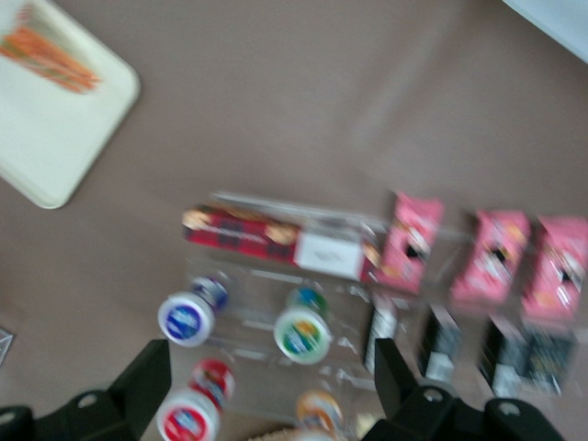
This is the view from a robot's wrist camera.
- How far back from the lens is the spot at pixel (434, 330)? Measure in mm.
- 397 mm.
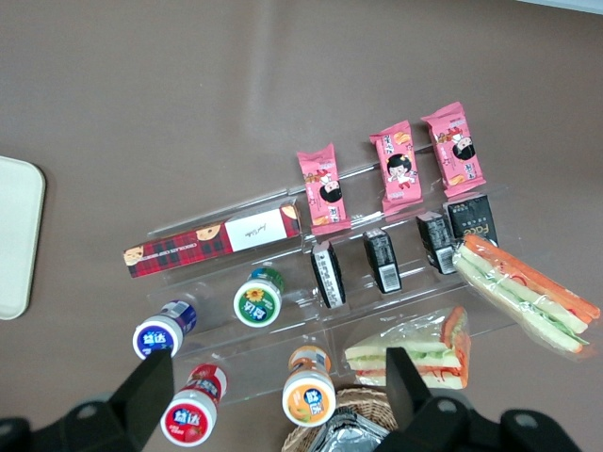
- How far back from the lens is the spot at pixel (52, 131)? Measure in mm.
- 577 mm.
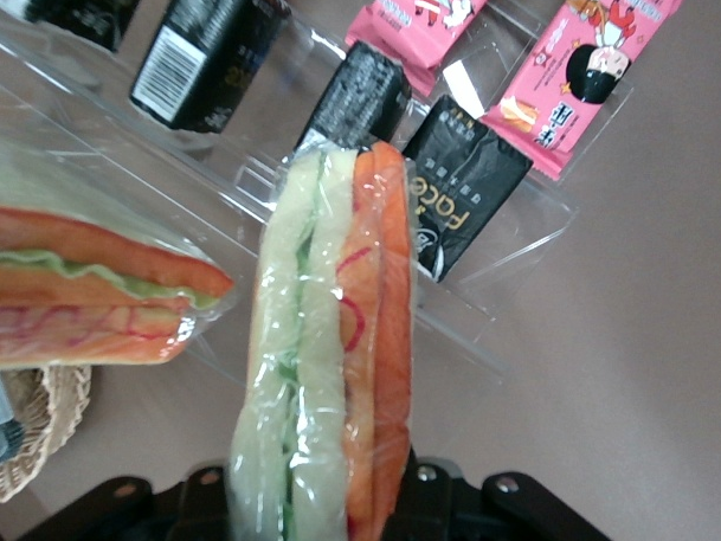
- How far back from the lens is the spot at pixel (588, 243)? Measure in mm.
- 324 mm.
